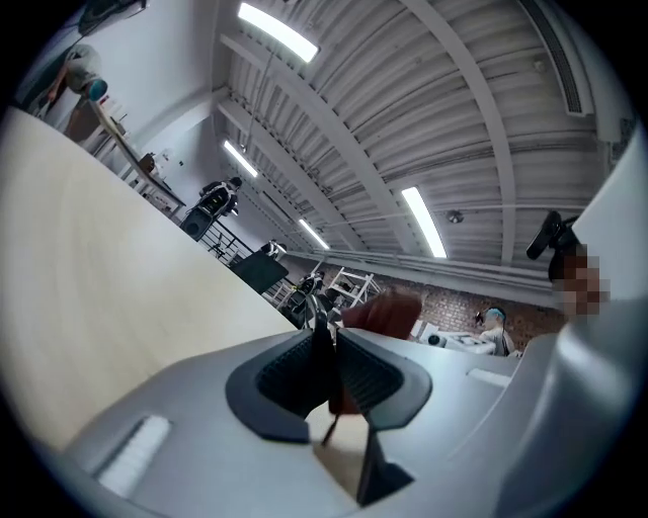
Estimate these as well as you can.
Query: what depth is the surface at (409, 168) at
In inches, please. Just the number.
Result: 70.2
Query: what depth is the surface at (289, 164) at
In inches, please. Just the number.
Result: 118.1
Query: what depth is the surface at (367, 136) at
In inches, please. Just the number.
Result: 69.5
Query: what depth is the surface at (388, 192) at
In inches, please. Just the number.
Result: 90.1
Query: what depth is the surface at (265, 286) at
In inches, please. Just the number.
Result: 46.4
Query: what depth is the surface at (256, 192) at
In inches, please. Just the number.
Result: 179.3
